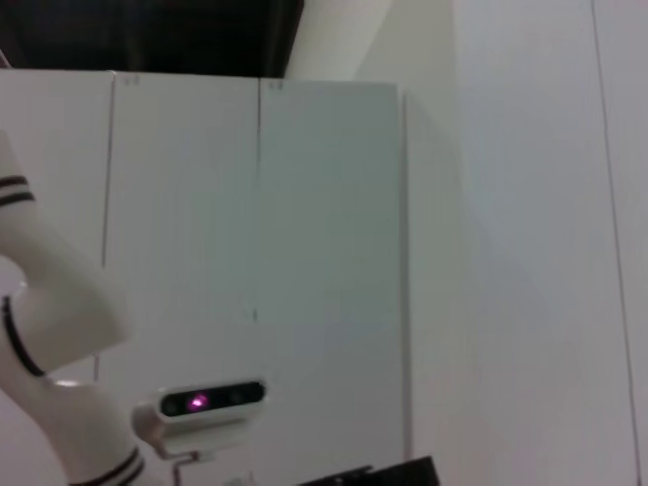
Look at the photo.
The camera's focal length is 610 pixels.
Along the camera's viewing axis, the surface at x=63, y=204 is 4.7 ft out.
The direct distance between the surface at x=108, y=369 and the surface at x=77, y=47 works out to 10.3 ft.
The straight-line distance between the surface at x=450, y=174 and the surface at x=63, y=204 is 2.9 ft.
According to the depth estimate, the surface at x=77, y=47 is 12.9 ft from the camera.
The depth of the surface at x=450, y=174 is 3.9 ft.
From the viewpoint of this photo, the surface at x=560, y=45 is 2.8 ft away.
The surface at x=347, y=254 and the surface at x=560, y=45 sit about 2.5 ft from each other.
